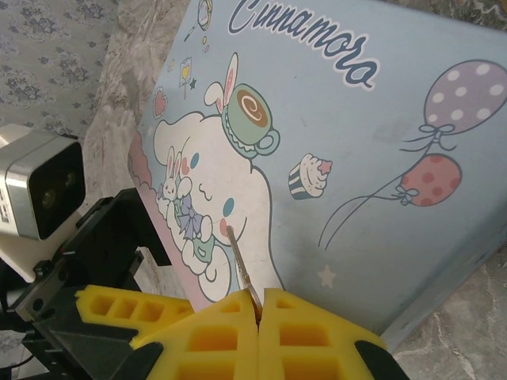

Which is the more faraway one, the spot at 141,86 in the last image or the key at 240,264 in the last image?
spot at 141,86 in the last image

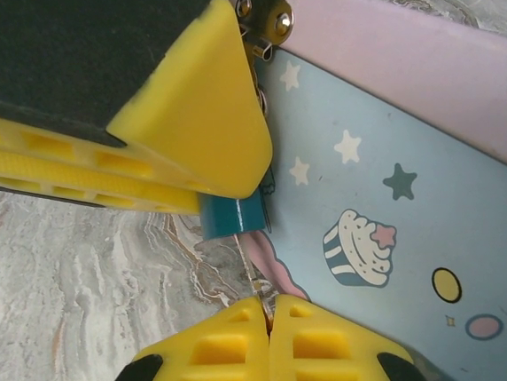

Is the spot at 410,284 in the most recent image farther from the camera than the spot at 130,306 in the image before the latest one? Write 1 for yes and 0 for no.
0

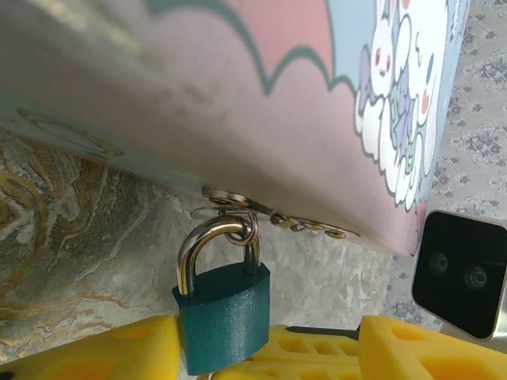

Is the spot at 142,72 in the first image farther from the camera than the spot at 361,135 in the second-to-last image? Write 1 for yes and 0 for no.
1

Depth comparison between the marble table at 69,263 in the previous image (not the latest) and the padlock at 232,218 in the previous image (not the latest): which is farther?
marble table

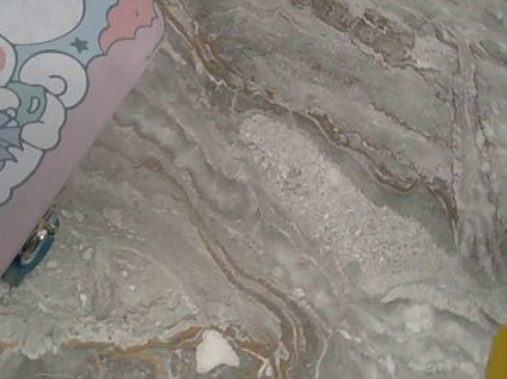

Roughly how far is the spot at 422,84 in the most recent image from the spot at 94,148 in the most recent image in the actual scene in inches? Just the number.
10.1

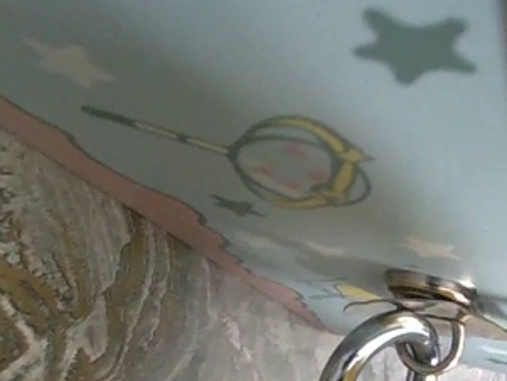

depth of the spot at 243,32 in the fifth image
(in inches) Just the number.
1.9

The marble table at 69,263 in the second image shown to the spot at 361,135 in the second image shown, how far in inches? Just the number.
7.7

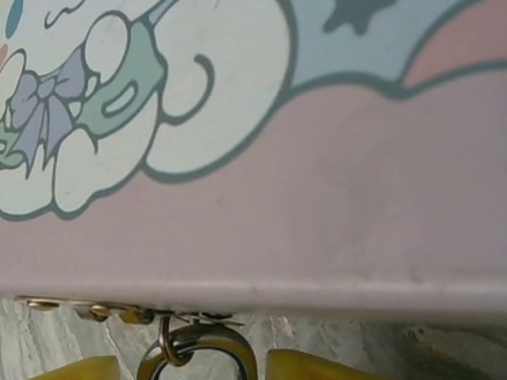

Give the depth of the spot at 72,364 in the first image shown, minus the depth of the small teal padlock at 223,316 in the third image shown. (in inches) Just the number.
1.9

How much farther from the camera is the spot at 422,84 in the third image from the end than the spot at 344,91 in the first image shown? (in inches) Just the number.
11.8

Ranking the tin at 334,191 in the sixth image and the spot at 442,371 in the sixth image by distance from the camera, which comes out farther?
spot at 442,371 in the sixth image

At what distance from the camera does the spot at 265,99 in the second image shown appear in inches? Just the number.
3.2

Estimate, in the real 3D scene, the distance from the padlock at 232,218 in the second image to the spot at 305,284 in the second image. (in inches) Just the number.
1.0

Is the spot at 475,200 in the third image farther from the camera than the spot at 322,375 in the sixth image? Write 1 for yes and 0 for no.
1

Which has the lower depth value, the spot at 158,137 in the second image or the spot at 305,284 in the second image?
spot at 158,137 in the second image

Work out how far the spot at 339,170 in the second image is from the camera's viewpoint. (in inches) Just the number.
2.9

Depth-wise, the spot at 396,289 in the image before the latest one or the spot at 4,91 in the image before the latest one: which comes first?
spot at 4,91 in the image before the latest one

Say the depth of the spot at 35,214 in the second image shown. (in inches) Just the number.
9.0

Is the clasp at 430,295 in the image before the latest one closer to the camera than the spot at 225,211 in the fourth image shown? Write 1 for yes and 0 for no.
1

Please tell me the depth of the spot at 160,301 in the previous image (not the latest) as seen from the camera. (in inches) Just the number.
4.2

